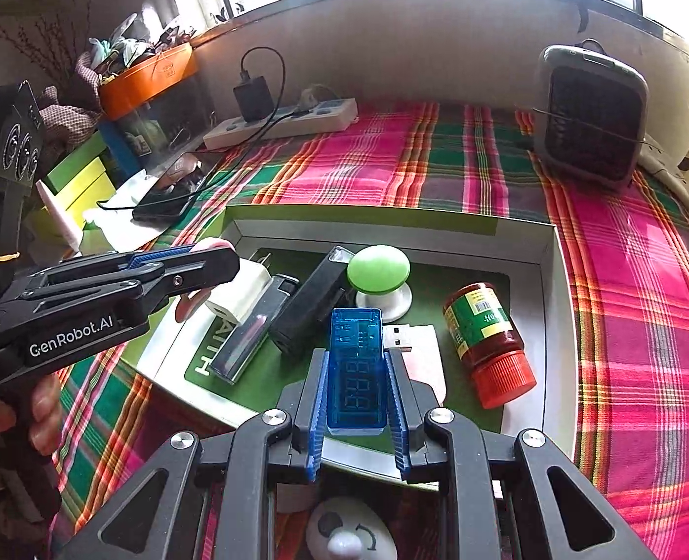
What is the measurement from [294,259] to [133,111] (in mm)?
512

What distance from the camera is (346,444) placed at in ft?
0.434

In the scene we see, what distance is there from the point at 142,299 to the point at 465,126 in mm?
384

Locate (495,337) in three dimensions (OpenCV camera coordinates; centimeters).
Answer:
(6.5, 2.5, 11.9)

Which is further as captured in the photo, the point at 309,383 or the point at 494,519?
the point at 309,383

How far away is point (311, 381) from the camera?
0.097m

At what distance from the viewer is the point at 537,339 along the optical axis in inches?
5.63

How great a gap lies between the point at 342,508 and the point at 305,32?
0.583 metres

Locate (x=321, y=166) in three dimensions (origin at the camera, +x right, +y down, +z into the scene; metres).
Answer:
(-0.026, -0.123, 0.314)

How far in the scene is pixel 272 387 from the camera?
0.160 metres

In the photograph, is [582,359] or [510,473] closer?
[510,473]

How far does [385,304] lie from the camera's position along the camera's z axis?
0.172 m

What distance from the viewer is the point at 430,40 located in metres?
0.330

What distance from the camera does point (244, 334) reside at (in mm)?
176

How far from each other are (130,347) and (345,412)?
146 millimetres

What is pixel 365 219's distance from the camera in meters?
0.196

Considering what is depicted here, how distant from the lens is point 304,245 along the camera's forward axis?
0.228 meters

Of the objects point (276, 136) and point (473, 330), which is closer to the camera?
point (473, 330)

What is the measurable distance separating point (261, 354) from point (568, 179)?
31.2 centimetres

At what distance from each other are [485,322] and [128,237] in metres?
0.342

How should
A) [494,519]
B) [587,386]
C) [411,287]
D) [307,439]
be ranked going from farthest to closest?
[411,287]
[587,386]
[307,439]
[494,519]

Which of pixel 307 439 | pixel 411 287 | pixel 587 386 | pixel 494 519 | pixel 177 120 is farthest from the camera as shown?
pixel 177 120

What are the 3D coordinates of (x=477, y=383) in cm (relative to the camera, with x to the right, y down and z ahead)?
(5.9, 4.6, 12.1)
